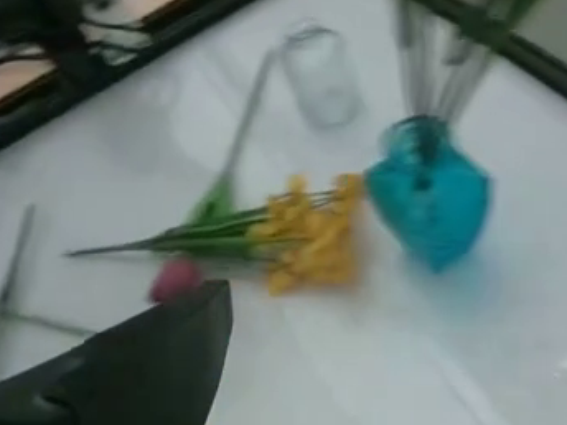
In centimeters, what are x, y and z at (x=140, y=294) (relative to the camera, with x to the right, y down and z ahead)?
(-12.1, 7.1, 48.5)

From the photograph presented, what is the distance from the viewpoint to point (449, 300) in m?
0.385

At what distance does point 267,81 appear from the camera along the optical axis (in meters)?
0.592

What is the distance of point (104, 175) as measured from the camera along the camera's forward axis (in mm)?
590

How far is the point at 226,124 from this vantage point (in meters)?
0.575

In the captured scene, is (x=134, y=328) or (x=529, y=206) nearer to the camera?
(x=134, y=328)

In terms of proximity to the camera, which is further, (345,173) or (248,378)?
(345,173)

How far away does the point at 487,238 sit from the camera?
0.402 meters

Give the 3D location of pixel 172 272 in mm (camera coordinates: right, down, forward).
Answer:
(-86, 48, 443)

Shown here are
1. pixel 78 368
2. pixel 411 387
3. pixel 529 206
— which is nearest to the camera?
pixel 78 368

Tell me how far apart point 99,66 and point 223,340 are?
0.631 m

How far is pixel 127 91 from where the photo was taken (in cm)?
66.2

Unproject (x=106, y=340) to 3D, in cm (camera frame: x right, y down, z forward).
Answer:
(-2.5, 1.8, 8.0)

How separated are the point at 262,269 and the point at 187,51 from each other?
34.0 centimetres

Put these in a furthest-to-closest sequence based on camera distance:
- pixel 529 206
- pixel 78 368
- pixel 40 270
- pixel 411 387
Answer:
1. pixel 40 270
2. pixel 529 206
3. pixel 411 387
4. pixel 78 368

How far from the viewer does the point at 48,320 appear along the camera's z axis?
502 millimetres

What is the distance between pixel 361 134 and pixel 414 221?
191 millimetres

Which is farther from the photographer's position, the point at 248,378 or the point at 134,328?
the point at 248,378

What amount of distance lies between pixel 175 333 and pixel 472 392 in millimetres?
315

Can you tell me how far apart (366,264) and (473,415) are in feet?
0.464

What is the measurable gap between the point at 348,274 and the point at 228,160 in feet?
0.644

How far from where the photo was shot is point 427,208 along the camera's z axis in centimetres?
32.4

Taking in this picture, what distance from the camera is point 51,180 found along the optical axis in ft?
2.007
